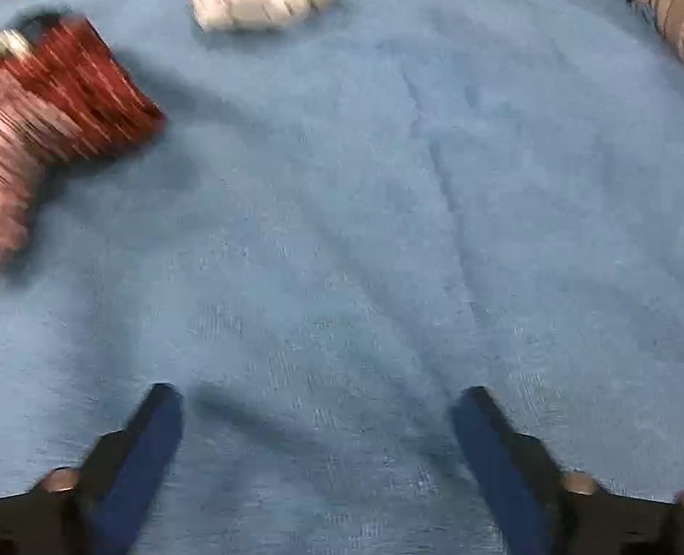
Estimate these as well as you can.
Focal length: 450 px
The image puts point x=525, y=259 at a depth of 16.4 cm.
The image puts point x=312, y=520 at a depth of 11.1 cm.
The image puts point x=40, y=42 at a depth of 16.6 cm.
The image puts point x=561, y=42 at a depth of 26.1 cm.
